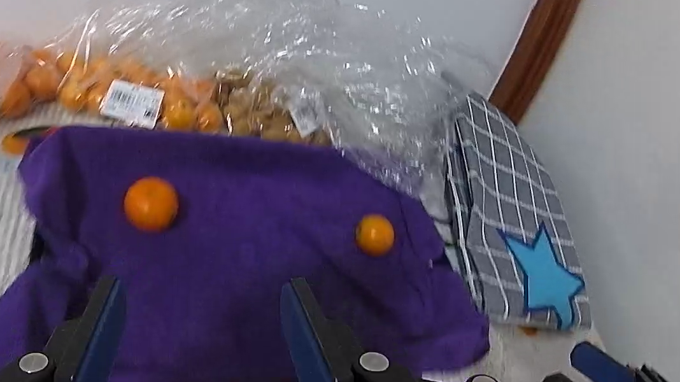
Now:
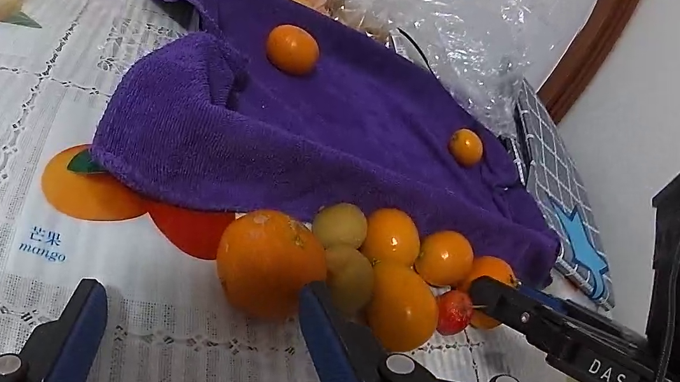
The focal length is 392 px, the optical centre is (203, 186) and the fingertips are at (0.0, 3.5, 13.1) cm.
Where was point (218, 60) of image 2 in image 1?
[50, 290]
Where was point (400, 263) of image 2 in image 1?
out of view
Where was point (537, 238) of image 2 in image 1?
[457, 333]
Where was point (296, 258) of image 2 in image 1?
out of view
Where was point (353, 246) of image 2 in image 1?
out of view
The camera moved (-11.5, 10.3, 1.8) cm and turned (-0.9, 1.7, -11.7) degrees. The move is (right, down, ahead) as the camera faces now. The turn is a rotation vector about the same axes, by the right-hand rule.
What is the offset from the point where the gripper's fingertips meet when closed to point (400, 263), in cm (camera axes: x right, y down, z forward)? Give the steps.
Match in image 1: out of view, so can't triangulate
Depth by eye ≈ 15.8 cm
Right of the camera ≈ 8.9 cm
Down from the camera ≈ 3.5 cm
Offset = (right, down, depth) − fingertips = (8.9, 3.5, 15.8) − (0.0, 3.5, 13.1) = (8.9, 0.0, 2.7) cm
Between the fingers? no
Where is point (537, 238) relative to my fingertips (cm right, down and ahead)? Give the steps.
Match in image 1: (457, 333)
Lens distortion: too large to triangulate
Depth by eye ≈ 21.5 cm
Right of the camera ≈ 25.4 cm
Down from the camera ≈ 3.9 cm
Offset = (right, down, depth) − fingertips = (25.4, 3.9, 21.5) − (0.0, 3.5, 13.1) = (25.4, 0.4, 8.4) cm
Between the fingers? no
